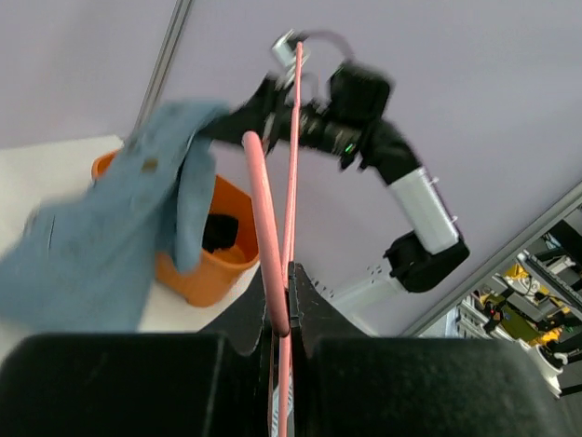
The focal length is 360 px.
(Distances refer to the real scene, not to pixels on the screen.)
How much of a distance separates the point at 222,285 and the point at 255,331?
687 millimetres

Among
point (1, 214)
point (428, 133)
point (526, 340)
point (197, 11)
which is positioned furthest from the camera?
point (526, 340)

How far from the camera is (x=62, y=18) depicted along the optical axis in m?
0.754

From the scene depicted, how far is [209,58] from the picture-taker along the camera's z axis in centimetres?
100.3

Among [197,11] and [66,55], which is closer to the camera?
[66,55]

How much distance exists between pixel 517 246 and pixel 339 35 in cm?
63.4

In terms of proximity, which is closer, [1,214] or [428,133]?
[1,214]

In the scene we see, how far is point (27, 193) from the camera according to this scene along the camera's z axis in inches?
30.63

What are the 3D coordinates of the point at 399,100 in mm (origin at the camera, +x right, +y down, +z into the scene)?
(251, -274, 842)

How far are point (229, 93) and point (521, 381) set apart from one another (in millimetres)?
1062

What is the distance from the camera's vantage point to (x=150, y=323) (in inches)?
27.67

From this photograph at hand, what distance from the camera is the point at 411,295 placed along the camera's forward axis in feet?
3.178

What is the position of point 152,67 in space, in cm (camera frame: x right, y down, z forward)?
(-40.6, -44.1, 105.7)

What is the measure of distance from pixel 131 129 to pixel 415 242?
3.169ft

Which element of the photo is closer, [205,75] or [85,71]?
[85,71]

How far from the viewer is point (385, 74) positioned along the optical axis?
833 millimetres

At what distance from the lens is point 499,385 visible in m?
0.032

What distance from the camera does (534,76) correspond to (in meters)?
0.724

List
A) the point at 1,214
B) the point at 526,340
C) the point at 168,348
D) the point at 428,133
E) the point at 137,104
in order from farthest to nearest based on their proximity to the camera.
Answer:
1. the point at 526,340
2. the point at 137,104
3. the point at 428,133
4. the point at 1,214
5. the point at 168,348

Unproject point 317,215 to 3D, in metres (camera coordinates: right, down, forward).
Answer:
(0.072, -0.008, 1.012)

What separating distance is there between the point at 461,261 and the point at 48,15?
36.21 inches

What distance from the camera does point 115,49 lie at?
91.1 centimetres

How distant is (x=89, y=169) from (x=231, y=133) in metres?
0.644
